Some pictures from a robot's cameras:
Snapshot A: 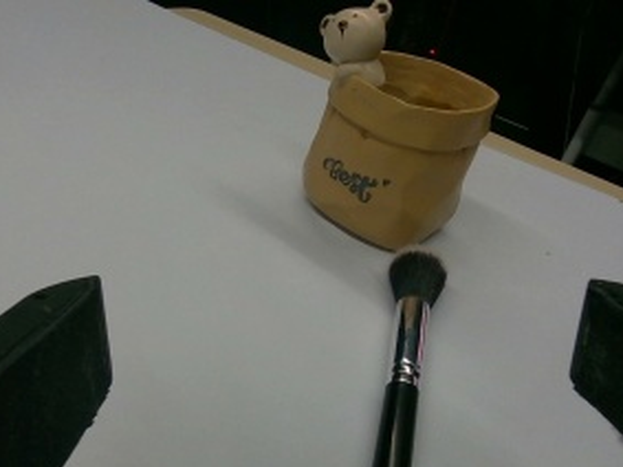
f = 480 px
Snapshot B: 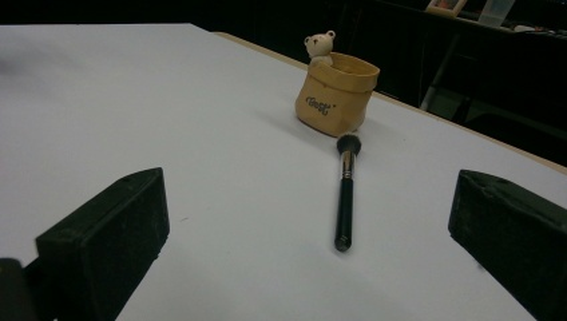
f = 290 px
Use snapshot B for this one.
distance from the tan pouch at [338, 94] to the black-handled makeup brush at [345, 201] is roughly 5.1 inches
